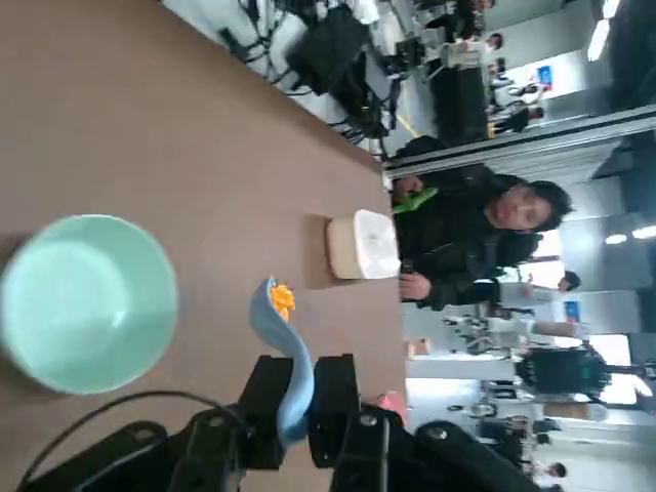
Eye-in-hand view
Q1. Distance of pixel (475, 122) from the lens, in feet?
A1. 19.4

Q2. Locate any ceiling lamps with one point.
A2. (597, 39)

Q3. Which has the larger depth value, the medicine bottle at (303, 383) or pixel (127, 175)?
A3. Not in frame.

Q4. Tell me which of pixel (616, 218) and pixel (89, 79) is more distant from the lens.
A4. pixel (616, 218)

